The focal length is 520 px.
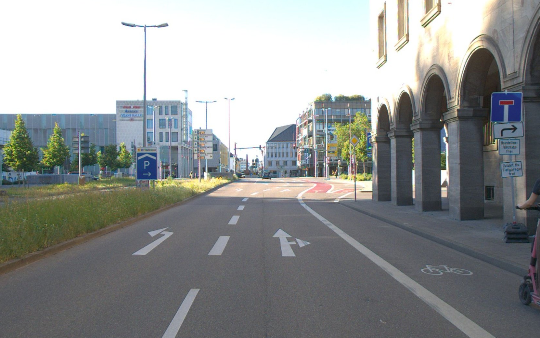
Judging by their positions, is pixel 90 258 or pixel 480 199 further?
pixel 480 199

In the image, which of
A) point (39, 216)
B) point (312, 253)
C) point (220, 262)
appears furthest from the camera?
point (39, 216)

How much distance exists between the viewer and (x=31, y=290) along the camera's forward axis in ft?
22.4

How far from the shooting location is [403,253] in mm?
10175

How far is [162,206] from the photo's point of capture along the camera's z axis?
20271mm

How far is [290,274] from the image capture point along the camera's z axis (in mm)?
8008

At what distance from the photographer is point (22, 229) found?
941cm

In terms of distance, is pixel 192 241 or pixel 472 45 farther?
pixel 472 45

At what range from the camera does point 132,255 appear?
9.67m

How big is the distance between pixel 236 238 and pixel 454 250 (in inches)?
191

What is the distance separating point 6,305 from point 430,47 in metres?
15.5

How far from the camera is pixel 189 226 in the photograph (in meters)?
14.9

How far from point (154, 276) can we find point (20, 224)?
139 inches

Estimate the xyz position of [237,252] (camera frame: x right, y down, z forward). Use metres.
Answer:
(-0.63, 1.55, 10.23)

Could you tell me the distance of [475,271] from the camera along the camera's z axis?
330 inches

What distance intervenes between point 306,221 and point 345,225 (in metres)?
1.79

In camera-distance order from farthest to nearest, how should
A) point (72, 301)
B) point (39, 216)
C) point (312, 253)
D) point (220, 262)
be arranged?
1. point (39, 216)
2. point (312, 253)
3. point (220, 262)
4. point (72, 301)

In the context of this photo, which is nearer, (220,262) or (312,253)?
(220,262)

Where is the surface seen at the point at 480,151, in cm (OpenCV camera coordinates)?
(614, -49, 1521)

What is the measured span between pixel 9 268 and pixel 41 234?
133 cm

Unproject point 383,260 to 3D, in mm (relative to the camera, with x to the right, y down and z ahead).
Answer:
(2035, 1565, 9415)

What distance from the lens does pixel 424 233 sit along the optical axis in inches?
516

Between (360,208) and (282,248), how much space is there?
1147 centimetres
